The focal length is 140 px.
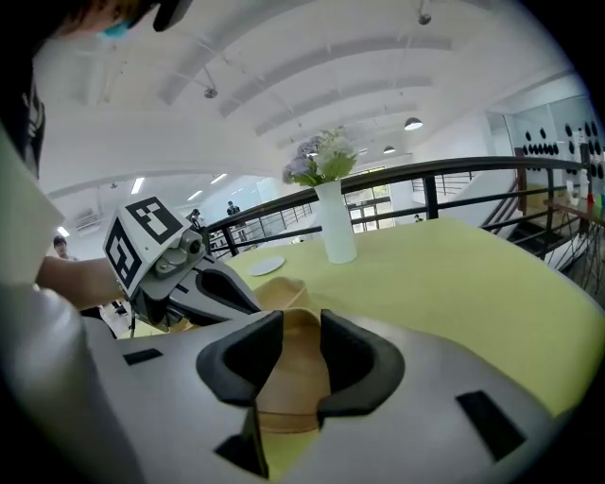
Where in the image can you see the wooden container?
(294,370)

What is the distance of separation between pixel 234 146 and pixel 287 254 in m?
3.899

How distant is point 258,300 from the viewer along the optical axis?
317mm

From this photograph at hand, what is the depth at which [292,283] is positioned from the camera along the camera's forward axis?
335mm

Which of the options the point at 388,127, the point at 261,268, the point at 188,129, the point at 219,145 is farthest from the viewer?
the point at 388,127

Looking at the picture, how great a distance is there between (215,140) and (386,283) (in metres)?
3.956

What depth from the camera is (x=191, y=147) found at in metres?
2.111

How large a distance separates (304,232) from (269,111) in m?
4.074

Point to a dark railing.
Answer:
[454, 175]

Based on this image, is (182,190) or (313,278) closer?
(313,278)

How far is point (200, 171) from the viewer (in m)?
2.413

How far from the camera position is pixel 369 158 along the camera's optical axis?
5.326m

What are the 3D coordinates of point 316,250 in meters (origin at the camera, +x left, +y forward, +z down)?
(-0.064, 0.574, 0.045)

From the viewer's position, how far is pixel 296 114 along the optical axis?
3.373 metres

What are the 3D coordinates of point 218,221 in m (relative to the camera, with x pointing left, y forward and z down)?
(0.654, 1.052, -0.140)

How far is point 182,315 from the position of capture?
0.360 feet

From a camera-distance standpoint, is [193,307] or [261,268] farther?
[261,268]

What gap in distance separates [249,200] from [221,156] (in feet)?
7.851

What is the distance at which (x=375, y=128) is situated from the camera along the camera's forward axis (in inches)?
161.94
